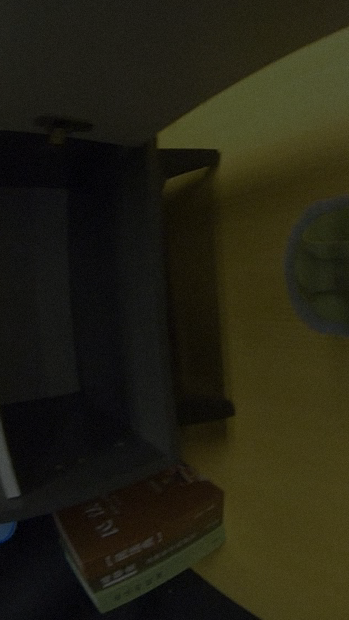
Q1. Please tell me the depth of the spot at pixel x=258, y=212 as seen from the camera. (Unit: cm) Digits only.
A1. 35.0

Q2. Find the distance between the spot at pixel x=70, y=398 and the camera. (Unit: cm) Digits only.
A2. 51.1

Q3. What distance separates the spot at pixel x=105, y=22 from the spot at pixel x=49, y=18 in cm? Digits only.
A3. 3.2

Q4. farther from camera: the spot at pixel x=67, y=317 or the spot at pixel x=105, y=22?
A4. spot at pixel x=67, y=317

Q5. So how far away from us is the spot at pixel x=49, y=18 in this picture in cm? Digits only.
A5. 11.5

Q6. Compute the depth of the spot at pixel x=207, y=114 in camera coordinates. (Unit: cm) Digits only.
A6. 39.5

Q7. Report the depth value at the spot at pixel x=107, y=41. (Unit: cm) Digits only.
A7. 14.4

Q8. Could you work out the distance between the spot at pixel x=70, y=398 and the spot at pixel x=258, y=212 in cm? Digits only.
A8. 39.8

